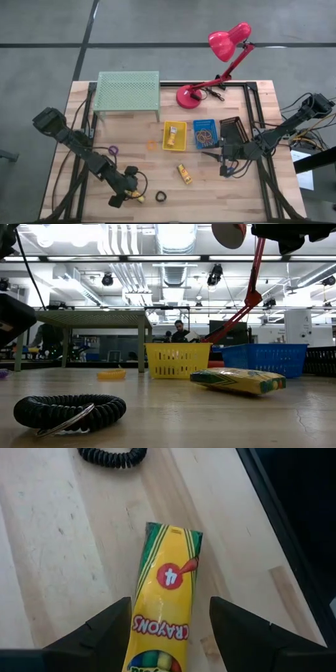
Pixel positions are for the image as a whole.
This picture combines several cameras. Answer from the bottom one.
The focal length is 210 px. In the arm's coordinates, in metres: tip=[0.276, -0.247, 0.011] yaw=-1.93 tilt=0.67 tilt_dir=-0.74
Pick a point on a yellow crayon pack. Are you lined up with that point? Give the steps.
Yellow crayon pack: pixel (164, 605)
Spot straight below the gripper: (170, 605)
Error right in the image ≈ -0.003 m
Error up in the image ≈ 0.000 m
Image right, in the arm's axes = (cos(yaw), sin(yaw)) = (cos(-1.93), sin(-1.93)) = (-0.352, -0.936)
Image up, in the arm's axes = (-sin(yaw), cos(yaw)) = (0.936, -0.352)
Move = error right × image right + error up × image up = -0.003 × (-0.352, -0.936) + 0.000 × (0.936, -0.352) = (0.001, 0.003) m
New position = tip + move = (0.276, -0.247) + (0.001, 0.003) = (0.277, -0.244) m
Length of the move = √(0.001² + 0.003²) = 0.003 m
Lined up (within 0.02 m)? 0.003 < 0.02, so yes
